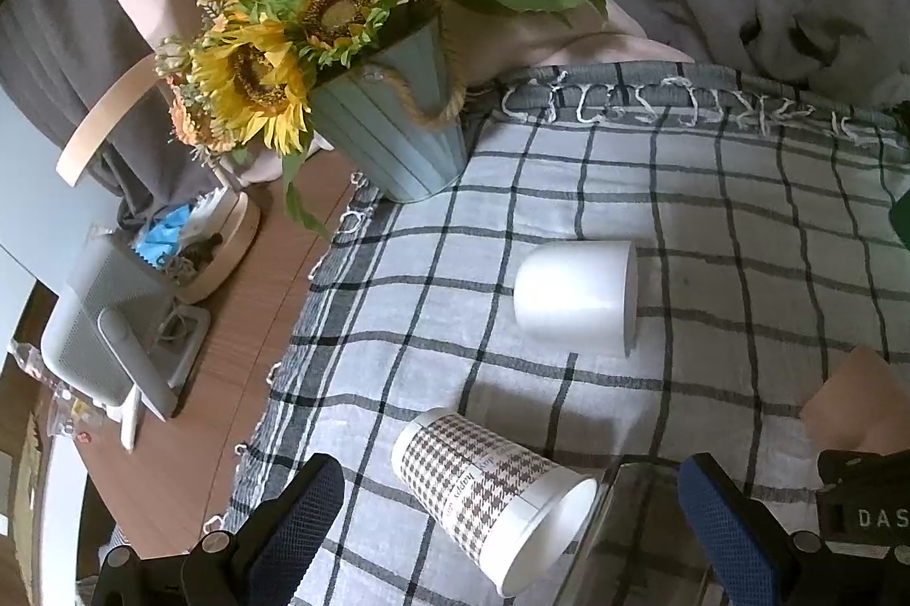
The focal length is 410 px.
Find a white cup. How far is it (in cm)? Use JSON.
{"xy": [579, 296], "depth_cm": 21.1}
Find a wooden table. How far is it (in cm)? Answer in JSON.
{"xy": [204, 408], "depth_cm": 34.1}
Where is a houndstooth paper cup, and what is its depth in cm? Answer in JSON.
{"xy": [496, 494], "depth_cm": 16.9}
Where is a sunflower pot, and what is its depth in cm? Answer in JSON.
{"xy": [390, 123], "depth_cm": 28.0}
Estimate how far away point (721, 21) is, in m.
0.245
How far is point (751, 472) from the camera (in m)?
0.198
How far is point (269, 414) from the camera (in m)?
0.307
